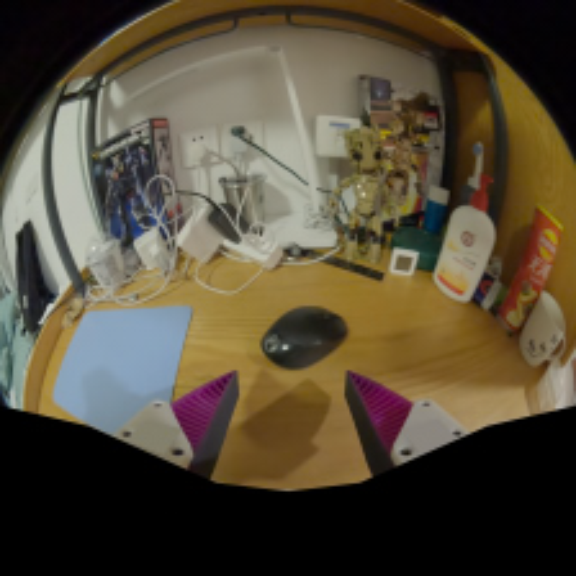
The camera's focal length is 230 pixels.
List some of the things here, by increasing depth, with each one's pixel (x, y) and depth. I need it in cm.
black computer mouse: [302, 338], 22.4 cm
white lotion pump bottle: [469, 240], 23.3 cm
model kit box: [407, 122], 30.4 cm
gold robot figure: [363, 145], 30.5 cm
model kit box: [124, 163], 31.1 cm
metal mesh pen holder: [245, 194], 33.5 cm
small white square device: [402, 261], 33.8 cm
white power strip: [266, 258], 34.7 cm
white power adapter: [196, 237], 35.9 cm
white power adapter: [240, 137], 37.5 cm
white power adapter: [150, 248], 37.7 cm
white power adapter: [194, 153], 38.5 cm

